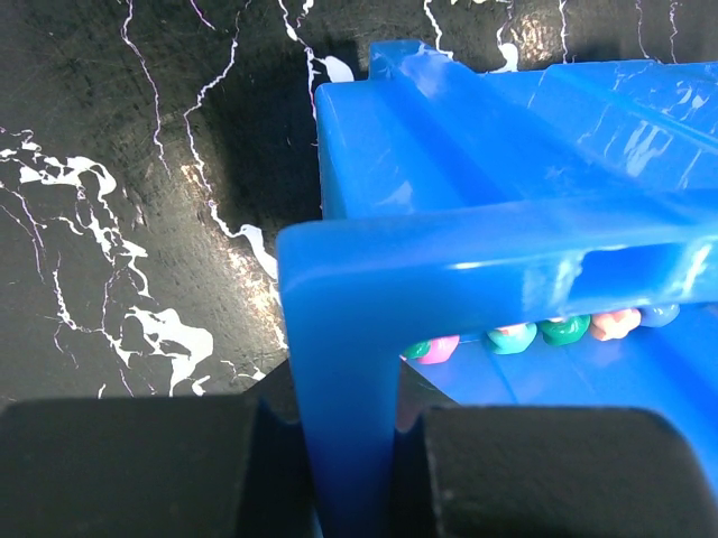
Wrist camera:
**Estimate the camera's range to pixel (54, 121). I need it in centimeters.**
~15.2 cm

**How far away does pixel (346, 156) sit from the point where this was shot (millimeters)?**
~97 mm

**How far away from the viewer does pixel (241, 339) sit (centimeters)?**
~20.3 cm

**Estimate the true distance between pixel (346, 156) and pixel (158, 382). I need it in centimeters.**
~16.0 cm

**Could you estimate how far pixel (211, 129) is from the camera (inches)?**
~6.5 in

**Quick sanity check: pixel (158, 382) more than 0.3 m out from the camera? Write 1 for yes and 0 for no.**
0

